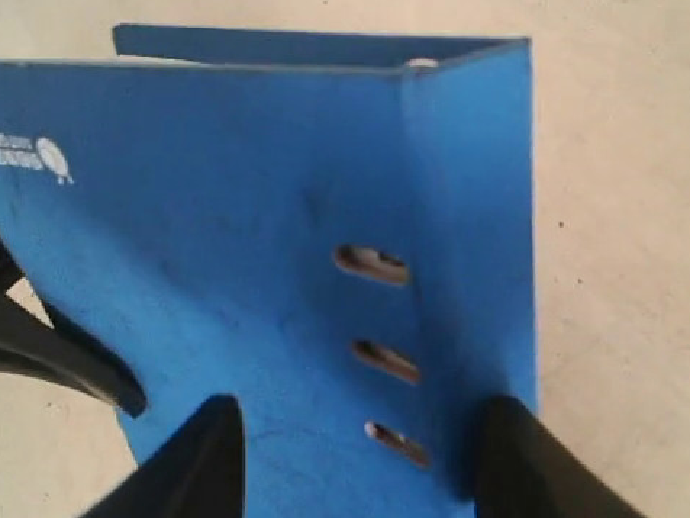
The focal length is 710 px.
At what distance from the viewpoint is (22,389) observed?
0.393 m

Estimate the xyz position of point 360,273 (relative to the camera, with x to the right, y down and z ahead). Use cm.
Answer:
(0.2, 0.2, 9.9)

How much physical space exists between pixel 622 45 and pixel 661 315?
7.5cm

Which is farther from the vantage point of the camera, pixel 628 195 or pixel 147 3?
pixel 147 3

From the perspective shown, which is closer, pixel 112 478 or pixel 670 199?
pixel 670 199

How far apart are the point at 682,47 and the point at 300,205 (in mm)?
136

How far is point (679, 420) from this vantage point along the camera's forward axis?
6.84 inches

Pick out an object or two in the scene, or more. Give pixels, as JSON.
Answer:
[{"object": "cover", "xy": [232, 227]}]

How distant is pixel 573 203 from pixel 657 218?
2.3 cm

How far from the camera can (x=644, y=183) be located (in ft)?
0.614

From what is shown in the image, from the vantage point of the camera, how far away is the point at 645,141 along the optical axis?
18.8 centimetres

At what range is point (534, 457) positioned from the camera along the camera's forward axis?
0.307 ft

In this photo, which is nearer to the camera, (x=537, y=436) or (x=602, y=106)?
(x=537, y=436)

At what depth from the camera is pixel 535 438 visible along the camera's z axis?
10.0 centimetres

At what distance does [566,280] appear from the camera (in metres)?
0.198

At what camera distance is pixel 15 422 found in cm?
39.3

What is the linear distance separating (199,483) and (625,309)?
13.4cm

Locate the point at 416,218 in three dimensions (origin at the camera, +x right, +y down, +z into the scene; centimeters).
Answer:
(0.9, -0.5, 8.7)
